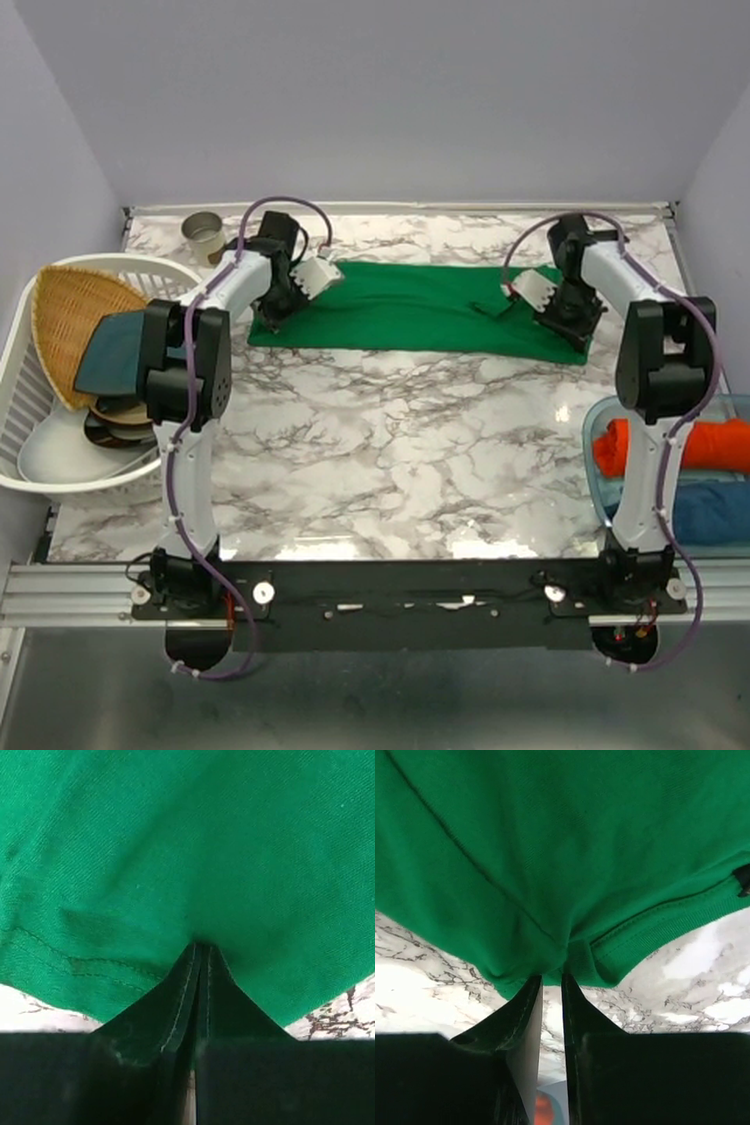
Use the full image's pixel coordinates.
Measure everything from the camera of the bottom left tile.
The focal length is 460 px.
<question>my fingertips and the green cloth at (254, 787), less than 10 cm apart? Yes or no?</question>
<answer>yes</answer>
